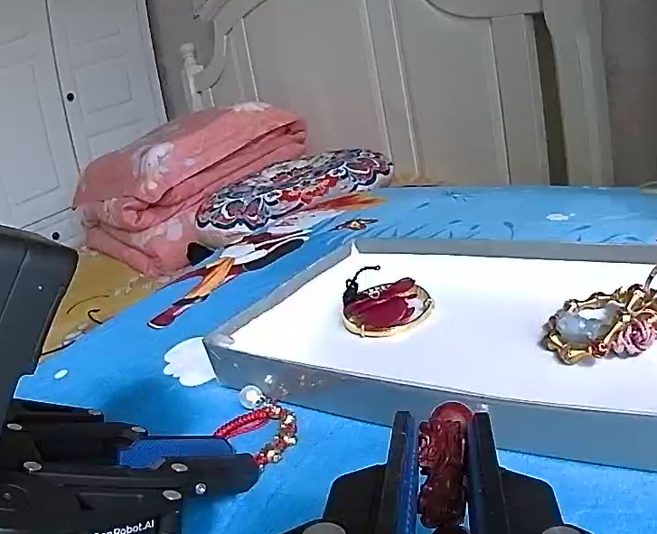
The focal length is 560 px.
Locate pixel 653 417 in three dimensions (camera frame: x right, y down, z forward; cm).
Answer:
(12.1, 5.7, 17.9)

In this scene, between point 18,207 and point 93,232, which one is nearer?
point 93,232

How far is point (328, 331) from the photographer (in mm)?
386

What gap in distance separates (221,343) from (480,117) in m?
0.84

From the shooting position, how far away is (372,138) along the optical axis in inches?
50.73

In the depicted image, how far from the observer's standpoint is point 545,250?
1.197 ft

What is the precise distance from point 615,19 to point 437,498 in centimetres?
91.8

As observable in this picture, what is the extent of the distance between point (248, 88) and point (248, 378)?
1.49 meters

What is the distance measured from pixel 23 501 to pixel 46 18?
2443 mm

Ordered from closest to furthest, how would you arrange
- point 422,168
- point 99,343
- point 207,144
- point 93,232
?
point 99,343, point 422,168, point 207,144, point 93,232

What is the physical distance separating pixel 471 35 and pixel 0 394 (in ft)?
3.31

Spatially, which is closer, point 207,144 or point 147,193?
point 147,193

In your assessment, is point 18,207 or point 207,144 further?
point 18,207

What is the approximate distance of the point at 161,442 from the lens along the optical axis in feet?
0.82

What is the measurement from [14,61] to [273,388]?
229.7 cm

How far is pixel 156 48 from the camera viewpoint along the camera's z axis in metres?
2.29

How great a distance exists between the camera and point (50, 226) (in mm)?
2184

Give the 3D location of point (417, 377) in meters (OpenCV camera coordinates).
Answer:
(0.050, 0.062, 0.308)

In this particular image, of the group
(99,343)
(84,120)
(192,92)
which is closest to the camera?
(99,343)

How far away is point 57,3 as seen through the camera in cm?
200.5

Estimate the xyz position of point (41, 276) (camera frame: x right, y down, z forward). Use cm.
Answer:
(-8.9, 0.2, 15.4)

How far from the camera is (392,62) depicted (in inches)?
45.33

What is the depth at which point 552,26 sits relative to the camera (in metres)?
0.80
